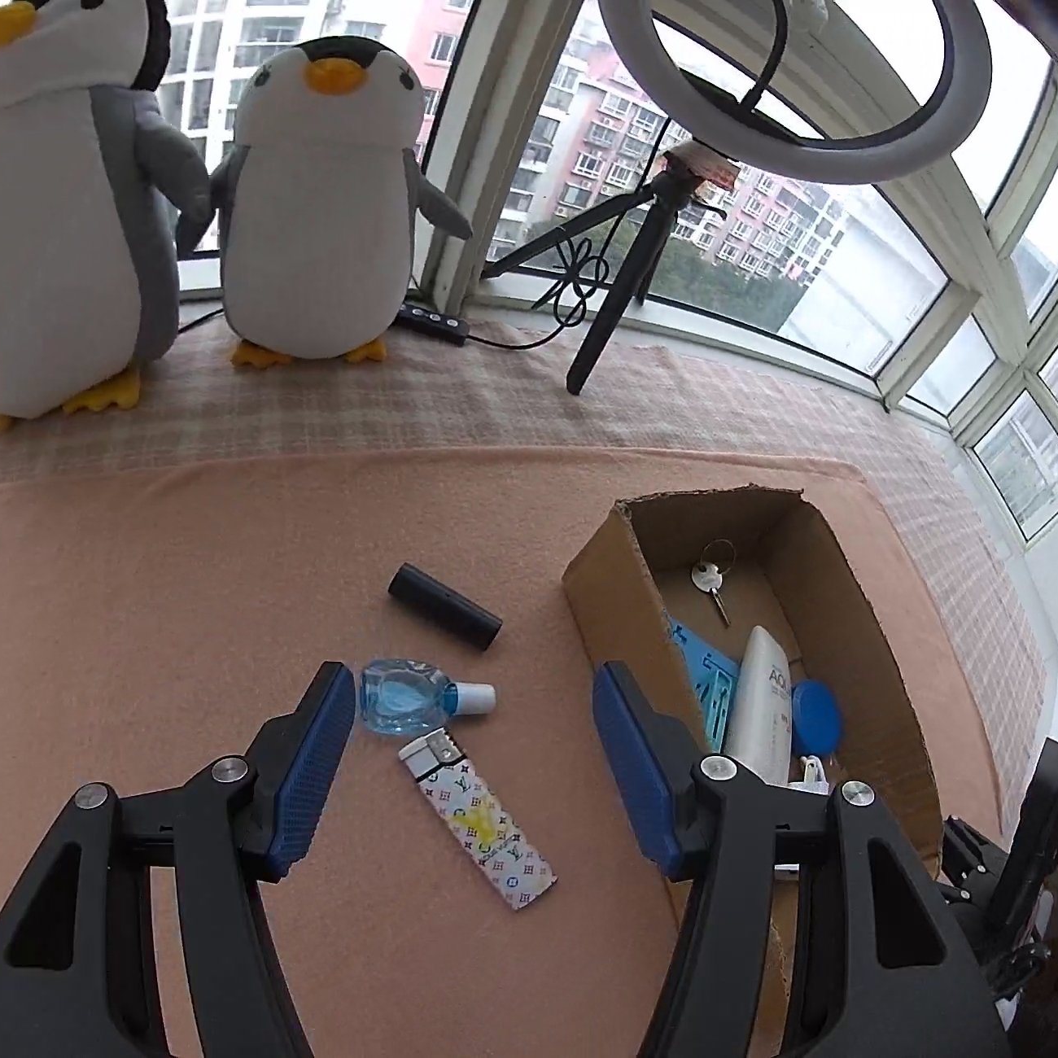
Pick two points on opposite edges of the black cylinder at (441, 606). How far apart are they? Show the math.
True size ≈ 5.1 cm
Edge pixels: (393, 578), (495, 638)
Size in pixels = √((495 - 393)² + (638 - 578)²) = 118 px
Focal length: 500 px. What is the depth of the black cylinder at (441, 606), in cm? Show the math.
Depth = focal length · true size / size in pixels = 500 · 5.1 / 118 = 21.6 cm
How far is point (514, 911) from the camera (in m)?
0.16
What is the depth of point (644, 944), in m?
0.16
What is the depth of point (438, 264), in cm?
34.9
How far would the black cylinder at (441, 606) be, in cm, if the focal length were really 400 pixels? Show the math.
Depth = focal length · true size / size in pixels = 400 · 5.1 / 118 = 17.3 cm
